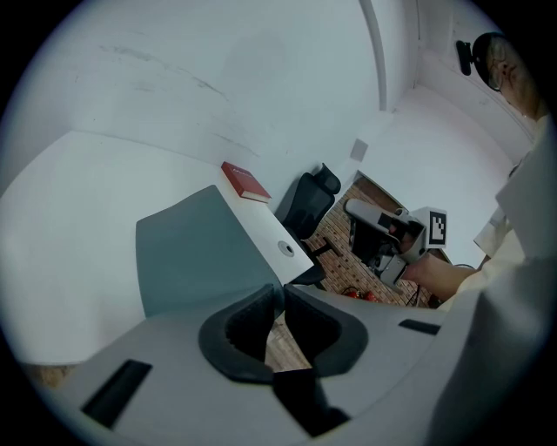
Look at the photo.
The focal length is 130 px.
Along the viewing direction, how far away is the spot at [171, 144], in mm?
Answer: Approx. 380 millimeters
Tell me whether the spot at [322, 231] is closer to the camera than the spot at [263, 138].
Answer: No
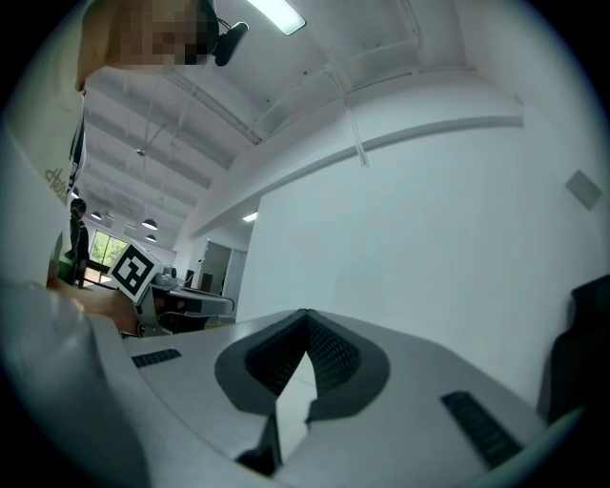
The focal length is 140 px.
Along the viewing direction, how far away is the spot at [193, 222], in mm?
Answer: Approx. 3196 millimeters
Tell me whether the spot at [218, 314] is closer to the camera than the spot at [436, 246].
Answer: Yes
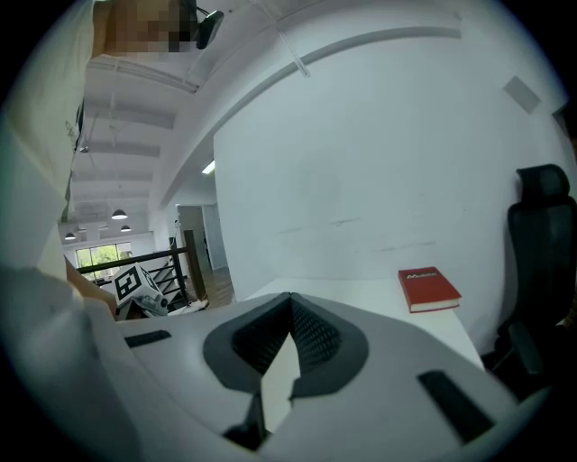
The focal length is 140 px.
Along the viewing direction, how far away is the spot at [256, 138], in mm?
Answer: Approx. 829 millimeters
Tell me whether the spot at [365, 120] is closer to the camera than the spot at [228, 263].
Answer: Yes
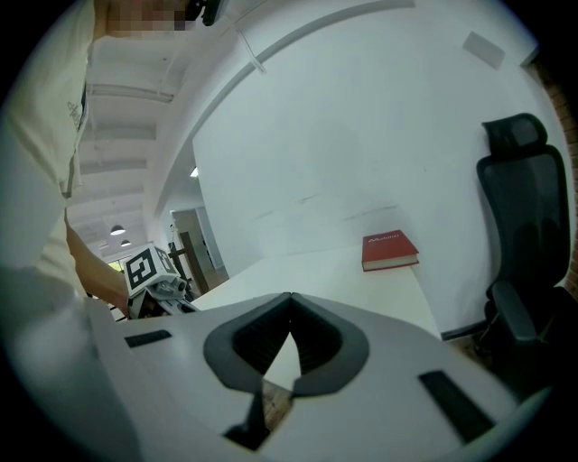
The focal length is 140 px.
Along the viewing direction, how far away is the spot at [335, 192], in mm?
Answer: Approx. 613 millimeters
Tell me whether the spot at [176, 201] is closer to the camera than the spot at [372, 229].
Answer: No
